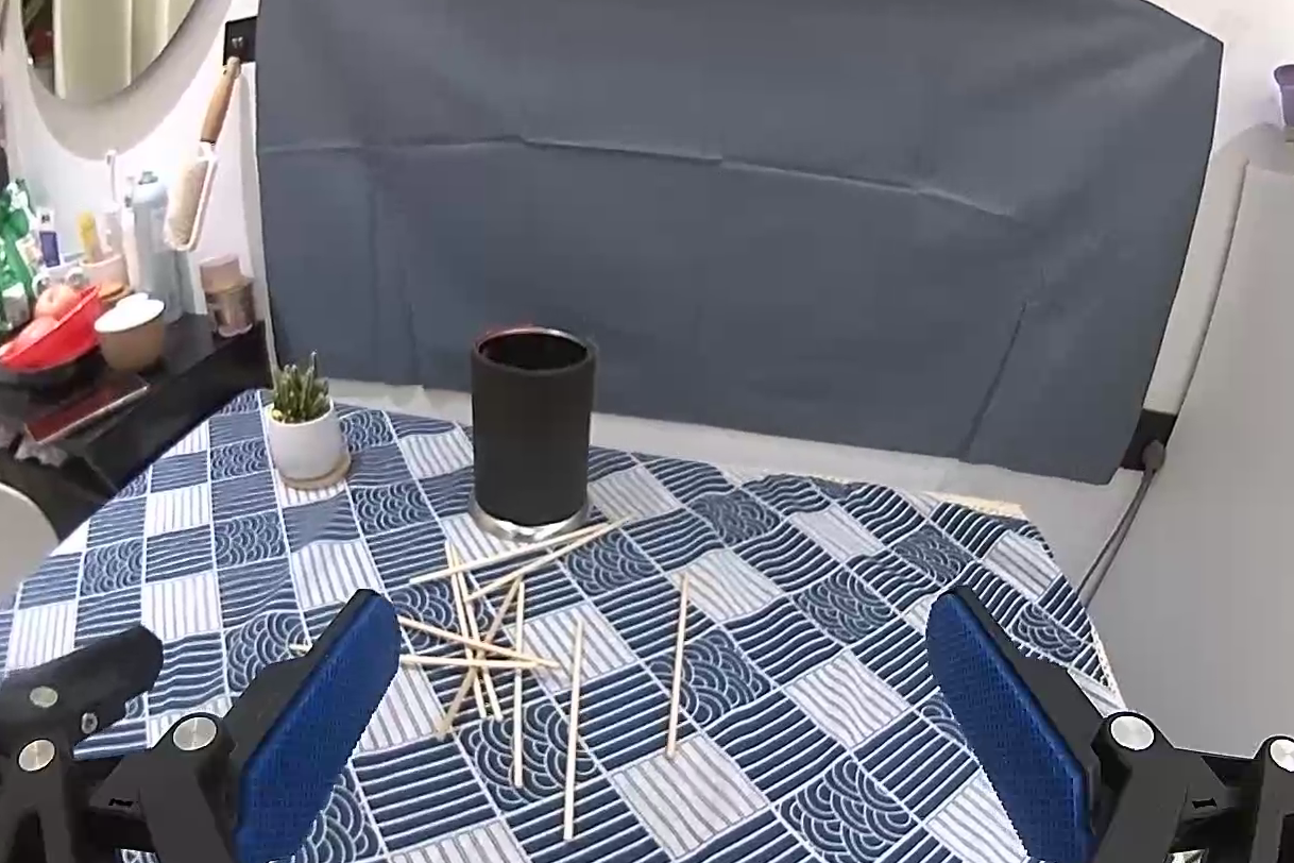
Could you tell me the width of the holder, in mm? Just the number.
103
What length does the holder have, in mm? Just the number.
188
how far away is the holder from the camera in this shot
Report lengths in mm. Just the number.
532
